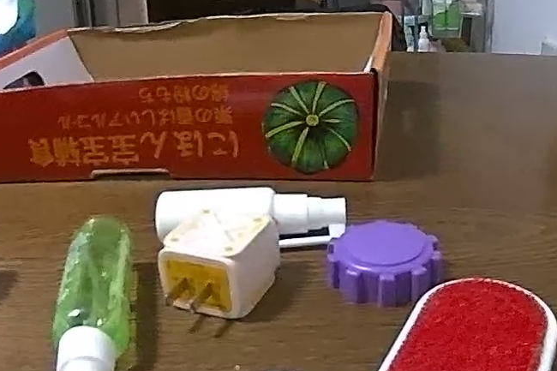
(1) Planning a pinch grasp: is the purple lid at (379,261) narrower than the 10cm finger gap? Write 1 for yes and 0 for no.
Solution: 1
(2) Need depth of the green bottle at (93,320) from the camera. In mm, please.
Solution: Approximately 230mm.
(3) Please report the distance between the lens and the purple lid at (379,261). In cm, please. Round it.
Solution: Approximately 28cm.
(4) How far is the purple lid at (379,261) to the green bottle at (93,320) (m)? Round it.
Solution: Approximately 0.13m.
